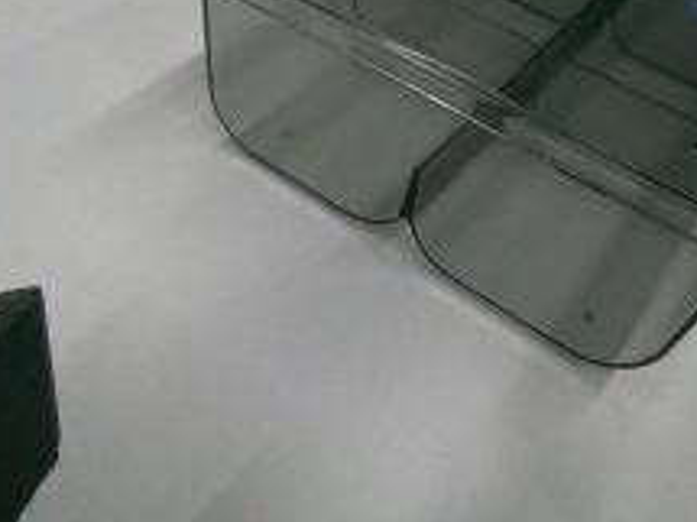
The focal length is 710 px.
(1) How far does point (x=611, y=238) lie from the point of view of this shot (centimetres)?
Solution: around 12.8 cm
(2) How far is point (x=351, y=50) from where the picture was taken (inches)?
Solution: around 5.5 in
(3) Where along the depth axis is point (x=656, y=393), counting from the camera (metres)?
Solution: around 0.154 m
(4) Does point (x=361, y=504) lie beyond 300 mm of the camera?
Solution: no
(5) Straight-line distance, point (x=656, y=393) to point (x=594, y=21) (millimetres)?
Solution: around 117 mm
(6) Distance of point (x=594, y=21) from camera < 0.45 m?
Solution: yes
